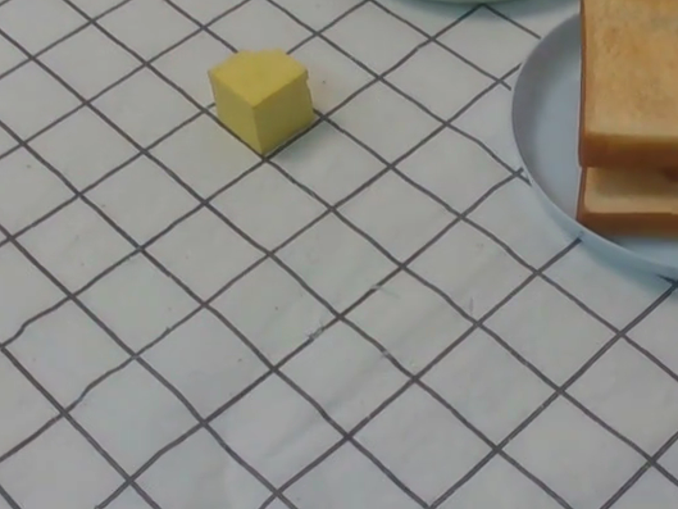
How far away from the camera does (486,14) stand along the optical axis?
2.113 ft

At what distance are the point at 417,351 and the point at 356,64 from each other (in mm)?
184

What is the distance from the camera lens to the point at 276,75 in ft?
1.884

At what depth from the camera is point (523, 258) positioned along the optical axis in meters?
0.540

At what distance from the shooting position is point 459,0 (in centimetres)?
64.0

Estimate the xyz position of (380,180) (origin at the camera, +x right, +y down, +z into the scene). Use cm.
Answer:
(2.0, -3.6, 57.5)

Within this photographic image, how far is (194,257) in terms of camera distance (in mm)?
551

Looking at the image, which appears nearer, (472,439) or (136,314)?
(472,439)

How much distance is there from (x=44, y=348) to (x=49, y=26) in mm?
216

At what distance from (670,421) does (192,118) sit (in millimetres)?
284

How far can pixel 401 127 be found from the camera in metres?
0.596

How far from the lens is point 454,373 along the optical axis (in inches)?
19.84

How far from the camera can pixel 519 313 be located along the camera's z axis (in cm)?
52.1

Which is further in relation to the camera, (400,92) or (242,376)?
(400,92)

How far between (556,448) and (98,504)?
19.2cm

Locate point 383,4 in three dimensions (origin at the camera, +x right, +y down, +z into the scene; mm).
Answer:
(25, -137, 653)

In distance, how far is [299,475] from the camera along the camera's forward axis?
0.478 meters

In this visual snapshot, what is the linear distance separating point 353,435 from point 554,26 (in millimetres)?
271

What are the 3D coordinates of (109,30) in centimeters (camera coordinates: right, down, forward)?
(-12.6, -12.3, 65.3)

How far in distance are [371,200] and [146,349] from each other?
0.131 metres

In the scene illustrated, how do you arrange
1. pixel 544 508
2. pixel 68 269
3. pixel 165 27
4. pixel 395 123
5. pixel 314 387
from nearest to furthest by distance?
1. pixel 544 508
2. pixel 314 387
3. pixel 68 269
4. pixel 395 123
5. pixel 165 27

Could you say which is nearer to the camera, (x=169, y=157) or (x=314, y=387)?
(x=314, y=387)

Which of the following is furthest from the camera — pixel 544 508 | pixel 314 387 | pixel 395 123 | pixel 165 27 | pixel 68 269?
pixel 165 27
